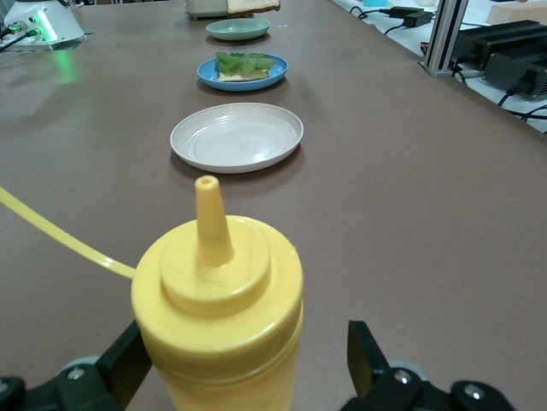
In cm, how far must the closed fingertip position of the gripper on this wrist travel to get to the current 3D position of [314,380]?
11.2

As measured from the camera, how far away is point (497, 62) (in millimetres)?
670

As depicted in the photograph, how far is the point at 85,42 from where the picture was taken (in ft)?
3.419

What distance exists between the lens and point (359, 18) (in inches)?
46.91

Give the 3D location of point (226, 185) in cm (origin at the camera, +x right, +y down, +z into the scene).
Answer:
(-6.5, -2.8, 43.3)

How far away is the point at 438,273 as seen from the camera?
313mm

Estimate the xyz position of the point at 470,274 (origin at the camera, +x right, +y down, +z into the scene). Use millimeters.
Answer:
(184, 64, 310)

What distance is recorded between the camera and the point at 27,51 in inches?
38.49

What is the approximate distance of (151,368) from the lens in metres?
0.253

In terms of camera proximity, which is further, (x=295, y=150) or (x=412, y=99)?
(x=412, y=99)

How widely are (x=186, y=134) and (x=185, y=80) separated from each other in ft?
0.932

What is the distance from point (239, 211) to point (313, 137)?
0.200 meters

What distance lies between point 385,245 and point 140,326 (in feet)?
0.926

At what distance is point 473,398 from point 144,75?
85.0cm

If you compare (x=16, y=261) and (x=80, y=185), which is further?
(x=80, y=185)

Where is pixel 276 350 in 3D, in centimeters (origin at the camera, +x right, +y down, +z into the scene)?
(0.0, 4.9, 11.2)

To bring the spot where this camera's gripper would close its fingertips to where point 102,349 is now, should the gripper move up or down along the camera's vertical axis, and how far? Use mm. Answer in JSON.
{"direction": "down", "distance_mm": 57}

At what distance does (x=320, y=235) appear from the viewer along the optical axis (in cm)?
35.6

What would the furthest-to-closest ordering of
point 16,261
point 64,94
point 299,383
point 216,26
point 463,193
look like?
point 216,26 > point 64,94 > point 463,193 > point 16,261 > point 299,383

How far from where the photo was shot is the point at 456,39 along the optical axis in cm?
77.0

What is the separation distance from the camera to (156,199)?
0.414m

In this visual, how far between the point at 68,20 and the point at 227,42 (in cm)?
51.4

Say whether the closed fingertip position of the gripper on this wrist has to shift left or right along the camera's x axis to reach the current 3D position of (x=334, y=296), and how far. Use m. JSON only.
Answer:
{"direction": "right", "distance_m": 0.064}

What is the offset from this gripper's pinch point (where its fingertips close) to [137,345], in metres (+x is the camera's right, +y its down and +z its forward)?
(-0.045, -0.004, -0.032)

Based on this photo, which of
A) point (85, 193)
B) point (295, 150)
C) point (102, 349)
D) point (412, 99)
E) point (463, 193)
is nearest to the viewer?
point (102, 349)

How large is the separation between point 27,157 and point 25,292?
0.288 metres

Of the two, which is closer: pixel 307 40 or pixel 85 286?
pixel 85 286
